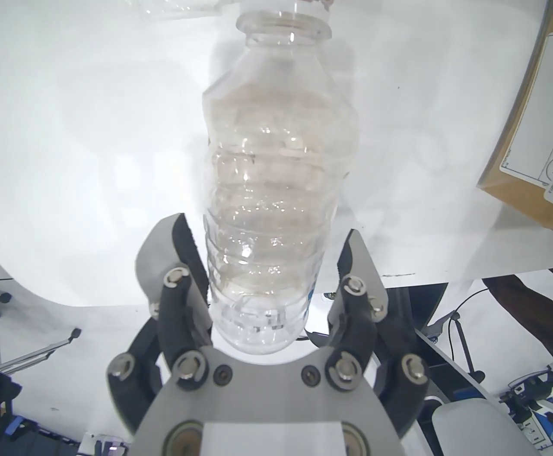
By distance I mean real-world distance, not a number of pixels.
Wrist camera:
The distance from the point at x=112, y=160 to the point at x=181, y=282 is 9.1 cm.
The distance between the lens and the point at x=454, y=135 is 11.7 cm.
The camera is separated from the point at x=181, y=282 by 8.6 cm.
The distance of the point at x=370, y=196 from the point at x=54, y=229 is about 22.9 cm.
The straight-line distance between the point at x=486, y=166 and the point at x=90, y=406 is 317.4 cm.
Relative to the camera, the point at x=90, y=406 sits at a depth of 185.9 cm.
